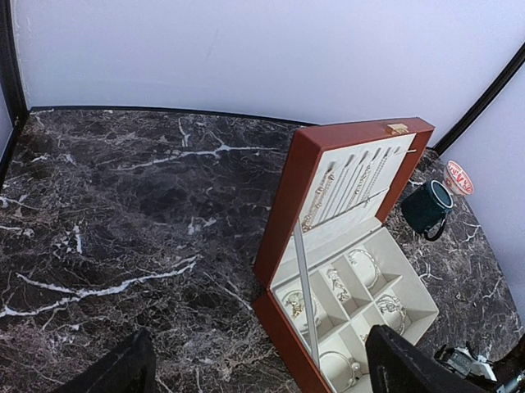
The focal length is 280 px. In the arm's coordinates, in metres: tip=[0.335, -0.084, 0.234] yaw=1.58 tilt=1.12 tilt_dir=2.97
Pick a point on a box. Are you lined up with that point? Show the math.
Box: pixel (287, 221)
Spot straight below the gripper: (187, 370)
Offset right in the picture ≈ 0.052 m
Offset up in the picture ≈ 0.113 m
Picture right, in the arm's axes = (cos(yaw), sin(yaw)) = (cos(1.58), sin(1.58)) = (-0.009, 1.000)
Picture up, in the arm's axes = (-sin(yaw), cos(yaw)) = (-1.000, -0.009)
Move = offset right · picture right + offset up · picture up = 0.052 · (-0.009, 1.000) + 0.113 · (-1.000, -0.009) = (-0.113, 0.051) m
New position = tip + move = (0.335, -0.084) + (-0.113, 0.051) = (0.222, -0.033) m
Distance to move = √((-0.113)² + 0.051²) = 0.124 m
Lined up (within 0.02 m)? 0.124 ≥ 0.02, so no
